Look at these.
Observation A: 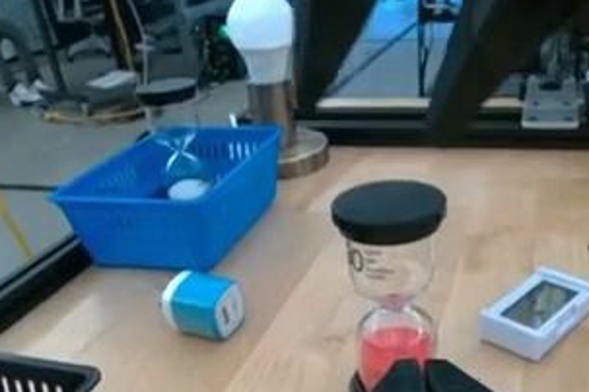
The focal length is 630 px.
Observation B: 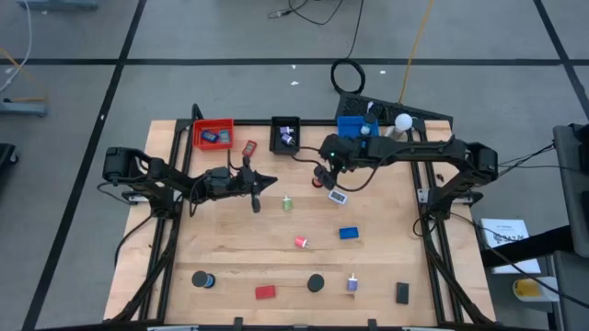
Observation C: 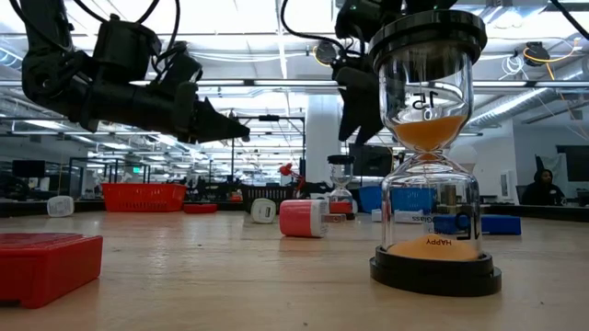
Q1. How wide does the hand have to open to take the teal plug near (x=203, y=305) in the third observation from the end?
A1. about 45 millimetres

